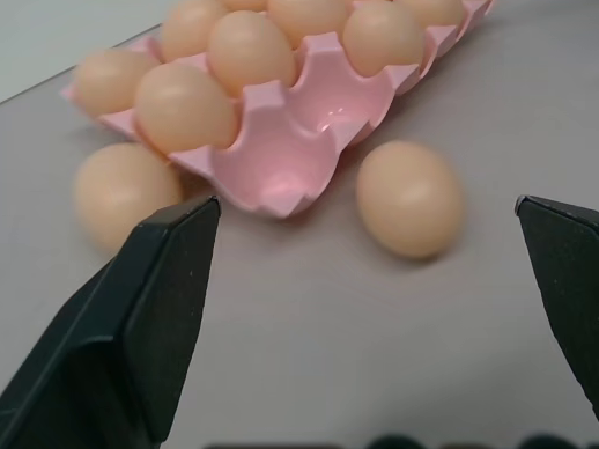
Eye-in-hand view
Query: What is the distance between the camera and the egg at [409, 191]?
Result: 159 millimeters
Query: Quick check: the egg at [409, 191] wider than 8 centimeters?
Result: nope
